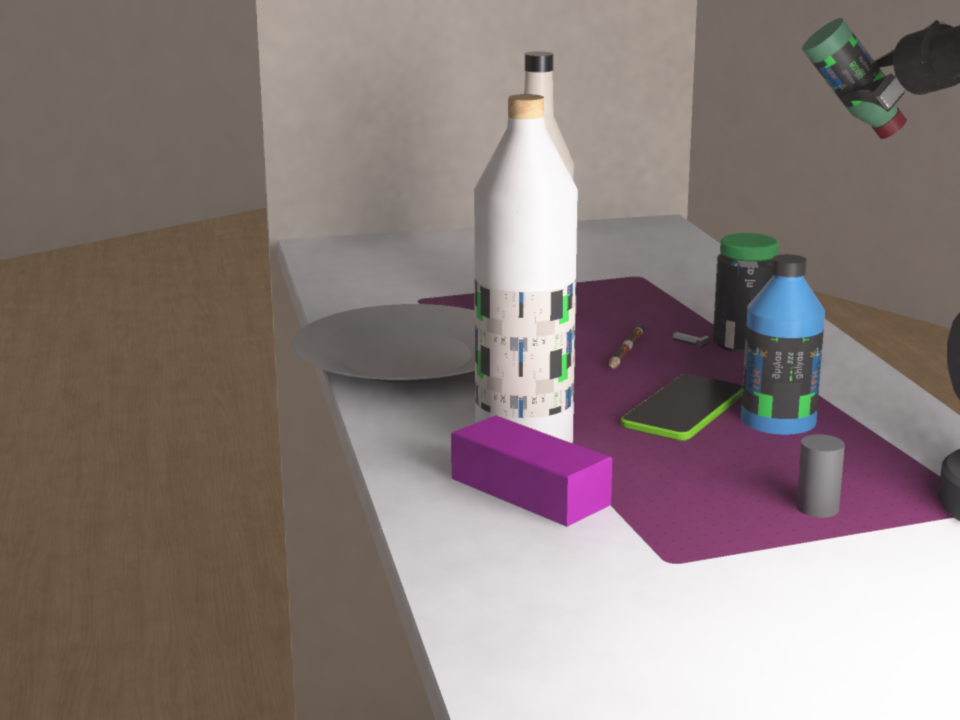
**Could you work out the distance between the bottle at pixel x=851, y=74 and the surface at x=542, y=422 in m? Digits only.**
0.4

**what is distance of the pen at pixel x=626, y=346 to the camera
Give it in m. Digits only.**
1.5

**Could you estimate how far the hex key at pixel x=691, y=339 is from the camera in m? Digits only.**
1.6

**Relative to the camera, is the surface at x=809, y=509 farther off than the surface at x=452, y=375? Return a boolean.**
False

